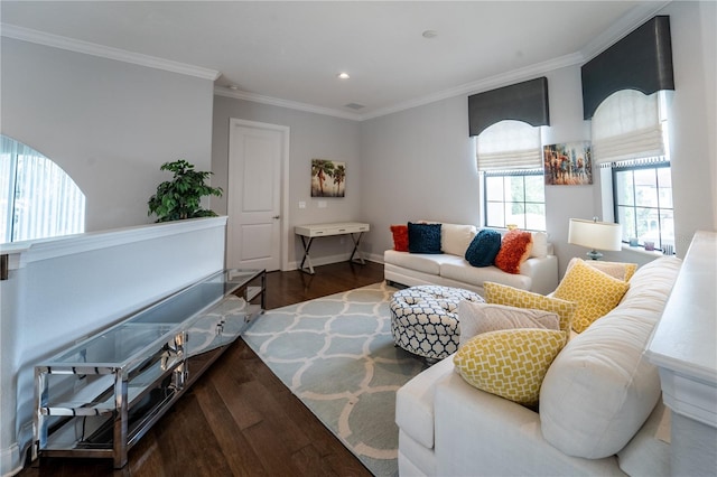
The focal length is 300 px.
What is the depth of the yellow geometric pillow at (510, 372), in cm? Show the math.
Endpoints: (453, 355), (558, 354)
True size ≈ 34.0 cm
Size in pixels = √((558 - 453)² + (355 - 354)²) = 105 px
Distance = focal length × true size / size in pixels = 300 × 34.0 / 105 = 97.1 cm
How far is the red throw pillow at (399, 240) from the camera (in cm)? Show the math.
Endpoints: (398, 224), (400, 251)
True size ≈ 39.2 cm
Size in pixels = √((400 - 398)² + (251 - 224)²) = 27 px
Distance = focal length × true size / size in pixels = 300 × 39.2 / 27 = 435.6 cm
